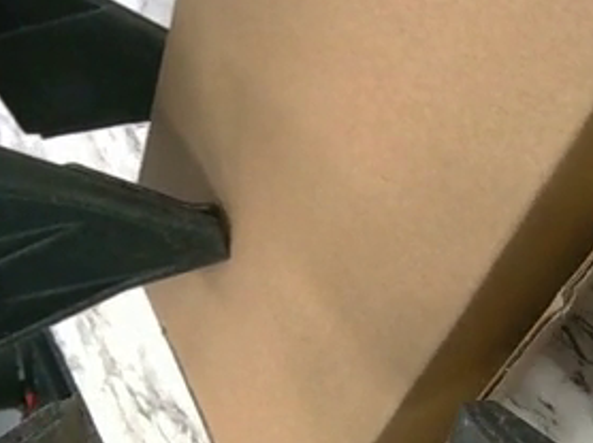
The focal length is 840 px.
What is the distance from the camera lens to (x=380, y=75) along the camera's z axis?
152mm

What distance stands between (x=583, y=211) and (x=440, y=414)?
54mm

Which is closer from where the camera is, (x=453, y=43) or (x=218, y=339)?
(x=453, y=43)

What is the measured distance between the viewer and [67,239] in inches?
8.13

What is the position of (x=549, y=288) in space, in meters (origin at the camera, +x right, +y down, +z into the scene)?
(0.044, 0.012, 0.144)

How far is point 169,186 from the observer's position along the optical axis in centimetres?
24.6

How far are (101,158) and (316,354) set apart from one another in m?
0.255

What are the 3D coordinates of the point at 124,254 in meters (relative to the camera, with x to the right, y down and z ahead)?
(-0.043, 0.009, 0.211)

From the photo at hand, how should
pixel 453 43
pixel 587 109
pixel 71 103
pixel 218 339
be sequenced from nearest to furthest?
pixel 587 109 < pixel 453 43 < pixel 218 339 < pixel 71 103

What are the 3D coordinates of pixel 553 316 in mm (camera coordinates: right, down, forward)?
(47, 17, 150)

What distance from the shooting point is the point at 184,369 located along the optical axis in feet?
0.822

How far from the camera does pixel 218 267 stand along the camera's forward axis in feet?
0.727

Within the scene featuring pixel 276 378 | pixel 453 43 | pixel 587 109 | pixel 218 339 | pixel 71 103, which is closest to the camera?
pixel 587 109

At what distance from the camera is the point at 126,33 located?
0.249m

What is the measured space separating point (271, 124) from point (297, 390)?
6.0cm

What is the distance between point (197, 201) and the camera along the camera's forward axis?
0.754ft

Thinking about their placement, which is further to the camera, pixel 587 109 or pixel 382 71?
pixel 382 71

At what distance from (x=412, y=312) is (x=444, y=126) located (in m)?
0.034

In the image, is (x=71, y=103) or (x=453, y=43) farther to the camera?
(x=71, y=103)

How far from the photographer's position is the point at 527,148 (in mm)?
122

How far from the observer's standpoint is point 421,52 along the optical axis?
0.141m

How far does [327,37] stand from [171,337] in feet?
0.407
